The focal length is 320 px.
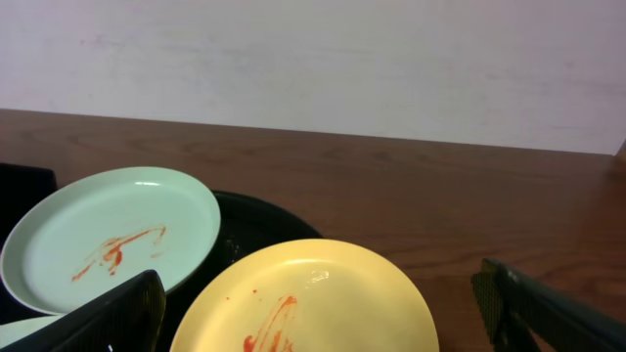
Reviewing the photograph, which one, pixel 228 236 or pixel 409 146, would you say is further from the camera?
pixel 409 146

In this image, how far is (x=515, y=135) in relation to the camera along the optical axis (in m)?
0.613

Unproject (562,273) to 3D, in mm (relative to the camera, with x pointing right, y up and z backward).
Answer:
(272, -106, -338)

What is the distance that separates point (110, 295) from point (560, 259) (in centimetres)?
44.0

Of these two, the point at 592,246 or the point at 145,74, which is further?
the point at 145,74

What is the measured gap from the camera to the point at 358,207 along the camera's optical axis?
16.41 inches

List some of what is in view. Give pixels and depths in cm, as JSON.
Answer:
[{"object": "yellow plate", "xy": [322, 293], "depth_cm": 27.1}, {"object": "back mint plate", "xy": [112, 235], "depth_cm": 31.6}, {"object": "pale wall", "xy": [313, 59], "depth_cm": 55.1}]

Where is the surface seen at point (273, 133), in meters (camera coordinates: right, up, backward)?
(-0.070, 0.079, -0.608)

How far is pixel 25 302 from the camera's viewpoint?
0.241 meters

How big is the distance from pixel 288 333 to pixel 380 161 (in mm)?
354

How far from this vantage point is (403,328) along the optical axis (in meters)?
0.241

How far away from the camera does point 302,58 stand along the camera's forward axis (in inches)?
21.67

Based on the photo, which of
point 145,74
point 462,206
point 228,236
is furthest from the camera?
point 145,74

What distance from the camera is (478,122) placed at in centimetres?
60.1

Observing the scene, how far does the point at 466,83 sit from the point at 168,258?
21.60 inches

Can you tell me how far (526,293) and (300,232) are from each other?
0.908ft

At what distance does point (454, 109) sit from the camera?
0.590m

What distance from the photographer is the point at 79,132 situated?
0.553 meters
